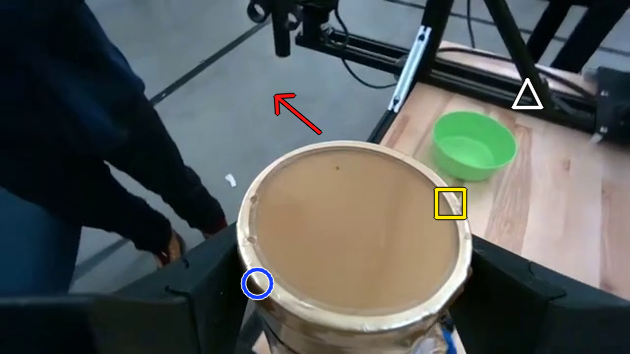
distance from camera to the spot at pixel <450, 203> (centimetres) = 8.5
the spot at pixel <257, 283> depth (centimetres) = 7.0
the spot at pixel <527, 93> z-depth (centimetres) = 57.7
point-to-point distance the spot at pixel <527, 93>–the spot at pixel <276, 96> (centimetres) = 154.8
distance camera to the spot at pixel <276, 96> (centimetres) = 195.1
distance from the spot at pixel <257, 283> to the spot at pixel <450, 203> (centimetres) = 5.4
